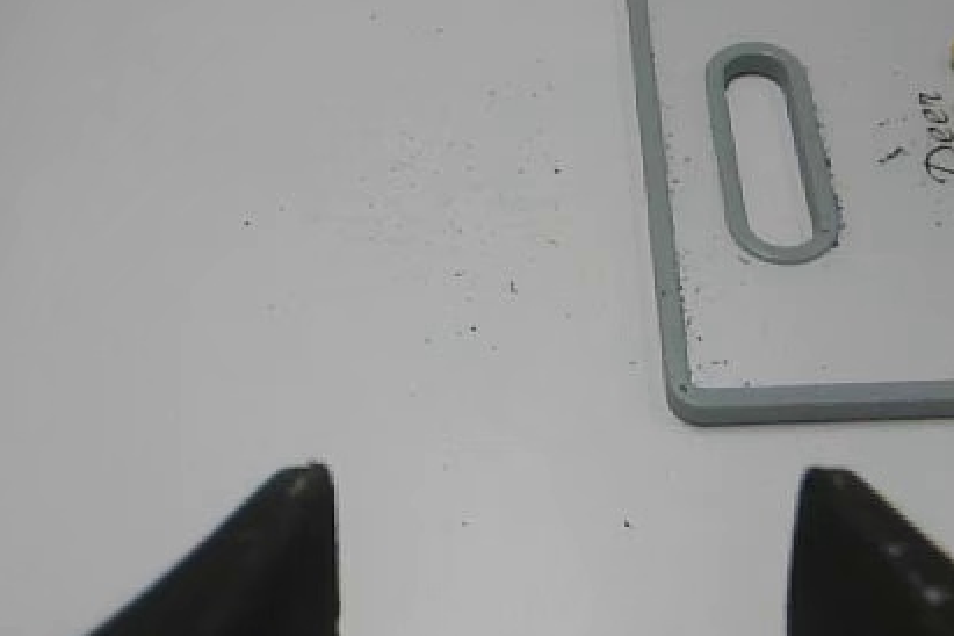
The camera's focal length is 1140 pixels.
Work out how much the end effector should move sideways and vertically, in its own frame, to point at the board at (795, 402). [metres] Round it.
It's 0.08 metres right and 0.10 metres down in the gripper's frame.
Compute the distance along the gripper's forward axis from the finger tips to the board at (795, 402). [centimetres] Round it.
22 centimetres along the approach axis.
